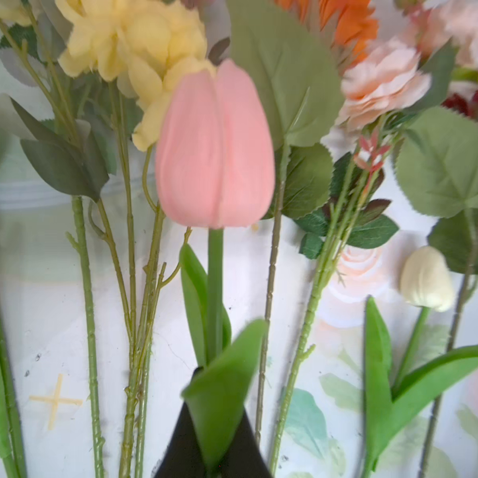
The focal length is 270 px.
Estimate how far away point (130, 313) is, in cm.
18.5
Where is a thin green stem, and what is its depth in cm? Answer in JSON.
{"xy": [412, 345], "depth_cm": 19.8}
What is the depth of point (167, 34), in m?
0.145
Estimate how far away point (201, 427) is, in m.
0.067
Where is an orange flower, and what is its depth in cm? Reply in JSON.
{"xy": [338, 20], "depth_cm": 16.1}
